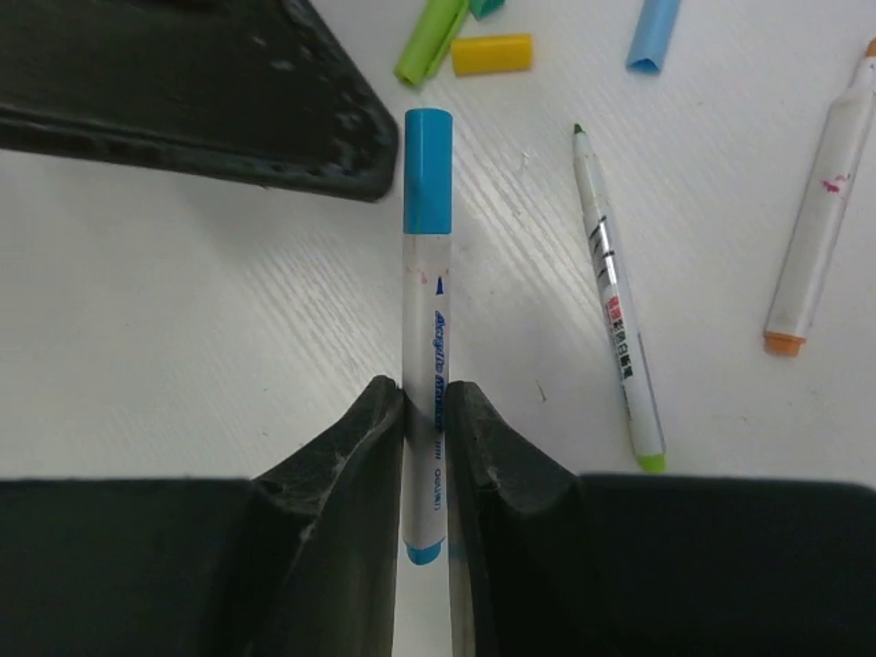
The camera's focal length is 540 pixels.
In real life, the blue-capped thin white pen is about 5 in long.
